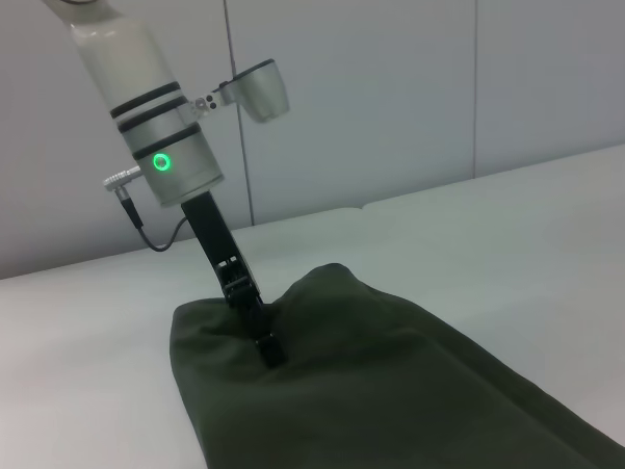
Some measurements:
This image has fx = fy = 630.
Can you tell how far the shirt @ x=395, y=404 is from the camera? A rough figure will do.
Estimated at 46cm.
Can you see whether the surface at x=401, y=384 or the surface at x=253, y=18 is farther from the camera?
the surface at x=253, y=18
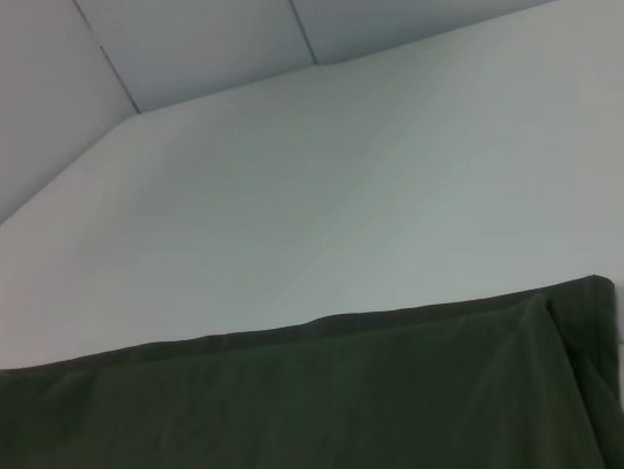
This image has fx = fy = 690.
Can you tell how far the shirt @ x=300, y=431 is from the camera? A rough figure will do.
Estimated at 40cm.
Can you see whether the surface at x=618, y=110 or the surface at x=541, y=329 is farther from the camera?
the surface at x=618, y=110
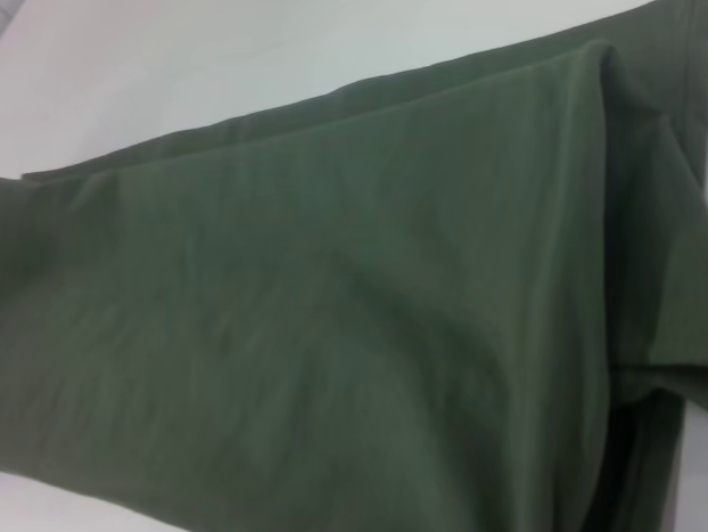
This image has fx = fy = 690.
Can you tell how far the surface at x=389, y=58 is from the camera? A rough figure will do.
Estimated at 39cm.
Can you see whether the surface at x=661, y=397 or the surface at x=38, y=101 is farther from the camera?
the surface at x=38, y=101
